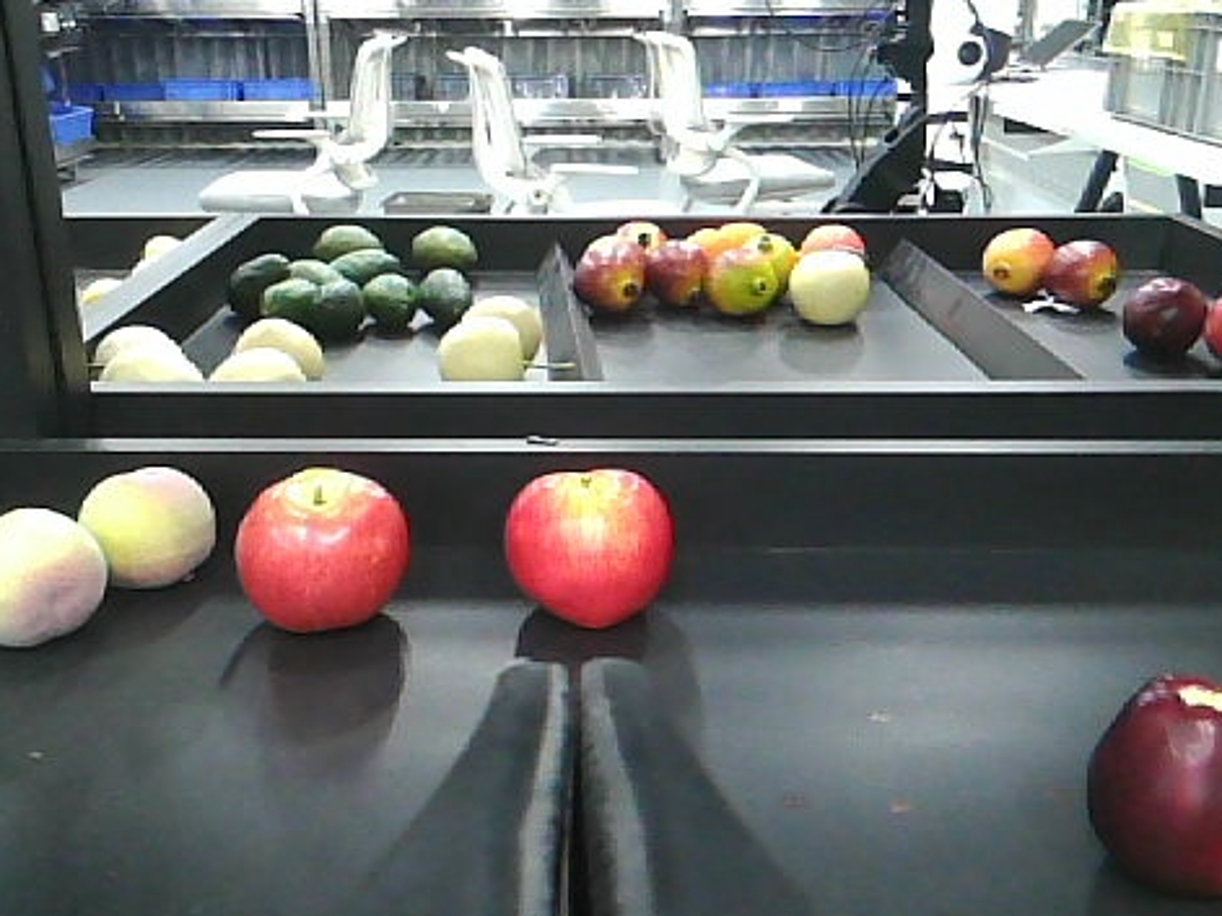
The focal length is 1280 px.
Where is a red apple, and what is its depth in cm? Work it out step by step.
Location: (325, 535)
Edge pixels: (237, 550), (408, 550)
Span in pixels = 408 − 237 = 171 px
Actual span ≈ 9.6 cm
Distance from the camera = focal length × actual span ÷ span in pixels = 1280 × 9.6 ÷ 171 = 71.9 cm
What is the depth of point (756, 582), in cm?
81.1
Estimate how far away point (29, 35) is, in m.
0.847
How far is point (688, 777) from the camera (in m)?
0.095
